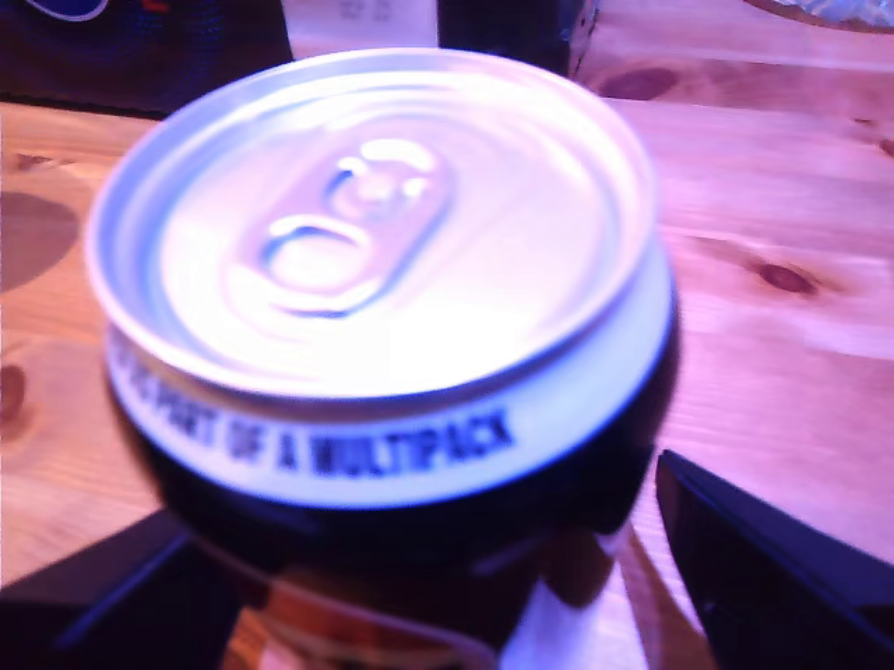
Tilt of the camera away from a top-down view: 42°
